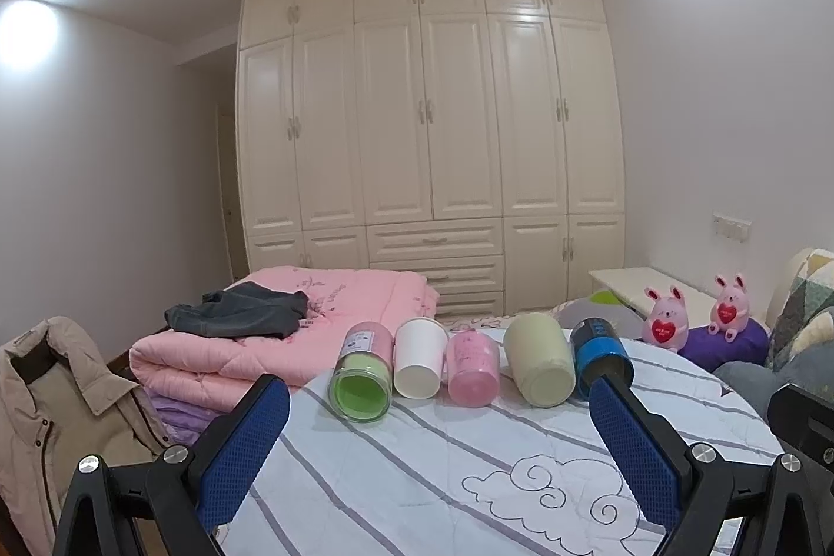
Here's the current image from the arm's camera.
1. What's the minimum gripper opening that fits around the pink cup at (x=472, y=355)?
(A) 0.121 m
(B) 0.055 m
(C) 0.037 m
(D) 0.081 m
B
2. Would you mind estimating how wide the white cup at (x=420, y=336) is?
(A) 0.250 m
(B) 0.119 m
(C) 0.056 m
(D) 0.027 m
C
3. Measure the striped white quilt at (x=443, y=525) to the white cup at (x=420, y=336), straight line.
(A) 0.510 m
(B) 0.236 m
B
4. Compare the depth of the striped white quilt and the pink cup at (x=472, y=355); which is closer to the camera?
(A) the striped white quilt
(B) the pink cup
A
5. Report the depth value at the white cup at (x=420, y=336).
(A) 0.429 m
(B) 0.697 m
A
